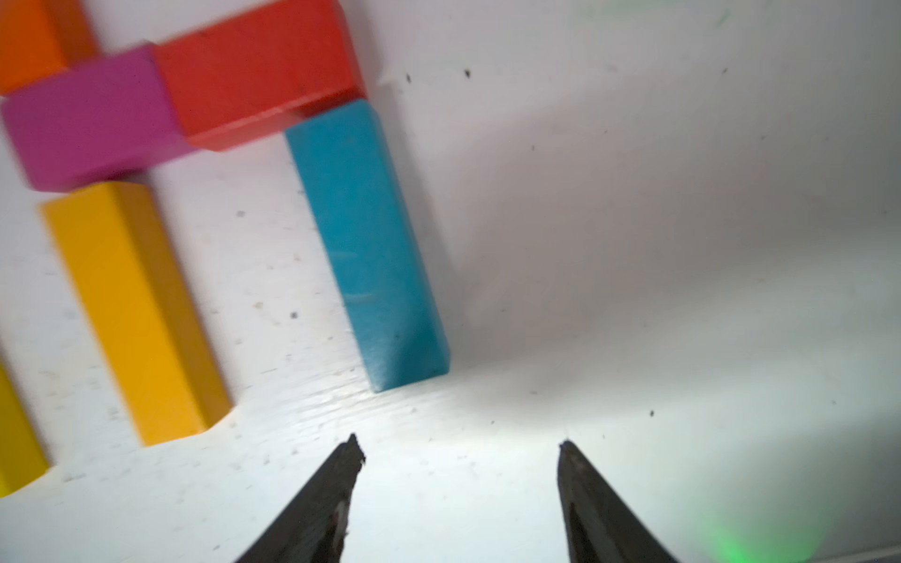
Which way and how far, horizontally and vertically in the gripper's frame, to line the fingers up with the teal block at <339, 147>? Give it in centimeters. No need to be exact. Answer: 4 cm left, then 8 cm up
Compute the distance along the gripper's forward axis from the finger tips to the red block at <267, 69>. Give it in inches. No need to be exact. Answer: 2 in
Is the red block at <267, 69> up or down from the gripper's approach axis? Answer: Up
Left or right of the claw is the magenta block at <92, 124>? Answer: Left
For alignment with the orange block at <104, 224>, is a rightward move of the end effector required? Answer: No
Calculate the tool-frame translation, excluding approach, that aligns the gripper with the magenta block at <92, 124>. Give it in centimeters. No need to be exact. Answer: 11 cm left, then 8 cm up
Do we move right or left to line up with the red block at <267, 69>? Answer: Left
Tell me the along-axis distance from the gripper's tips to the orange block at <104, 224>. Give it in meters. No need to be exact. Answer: 0.04 m
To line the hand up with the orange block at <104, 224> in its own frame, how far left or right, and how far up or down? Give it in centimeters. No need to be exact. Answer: 12 cm left, then 6 cm up
